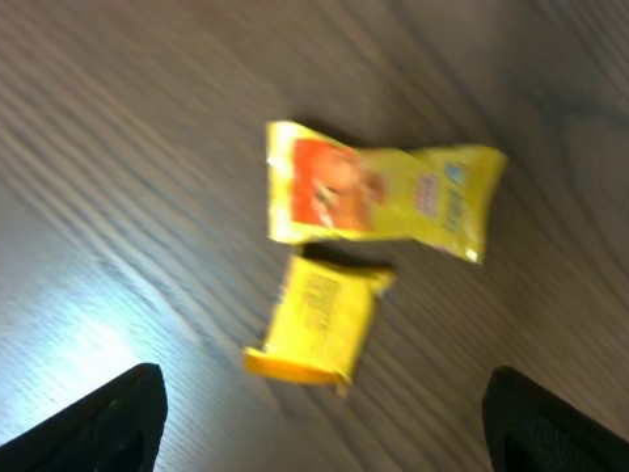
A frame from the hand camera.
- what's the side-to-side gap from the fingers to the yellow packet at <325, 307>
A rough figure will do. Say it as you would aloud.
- Three millimetres right.
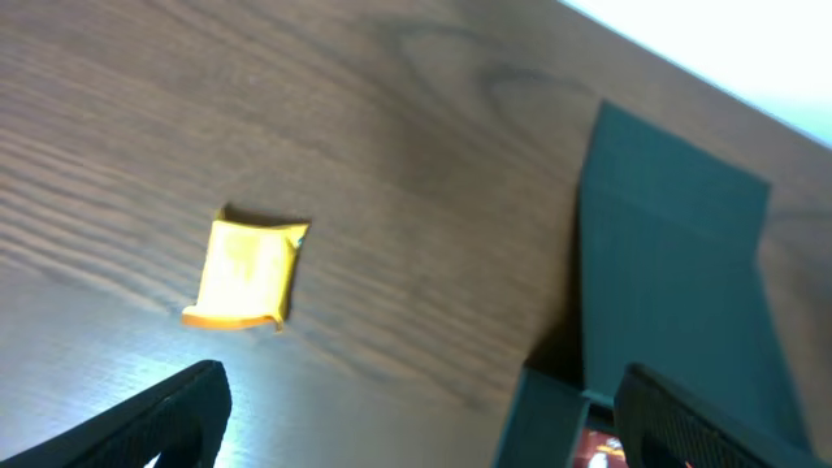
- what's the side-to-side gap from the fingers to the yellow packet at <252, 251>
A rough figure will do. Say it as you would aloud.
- One hundred eight millimetres left.
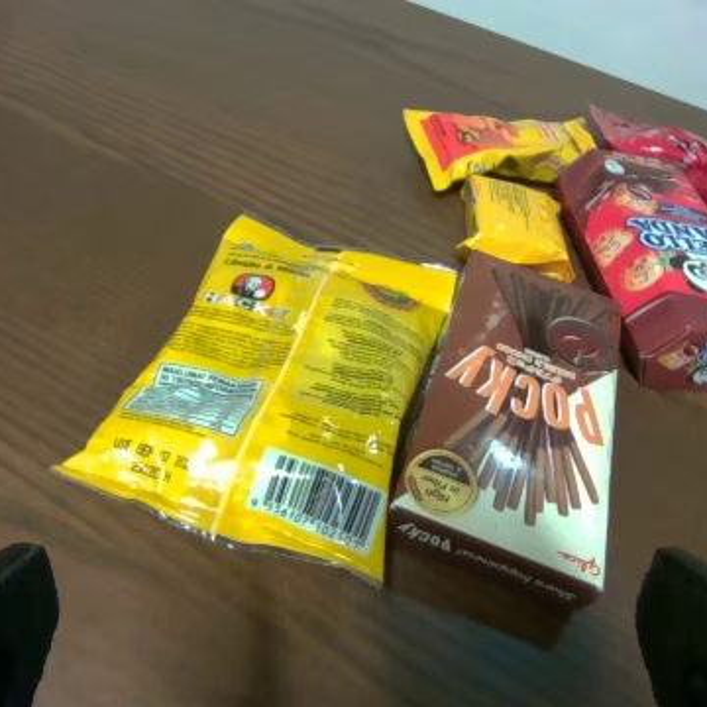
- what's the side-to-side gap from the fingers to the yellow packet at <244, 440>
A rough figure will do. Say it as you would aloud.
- Thirty-two millimetres left.
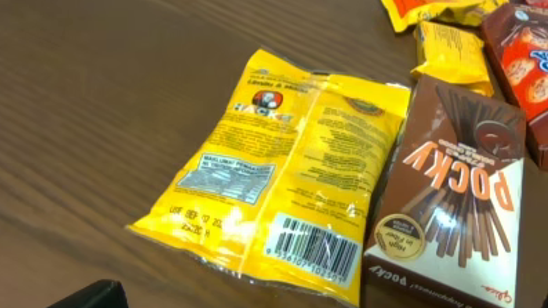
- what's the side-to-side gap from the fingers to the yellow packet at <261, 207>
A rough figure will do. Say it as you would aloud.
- Thirty-two millimetres left.
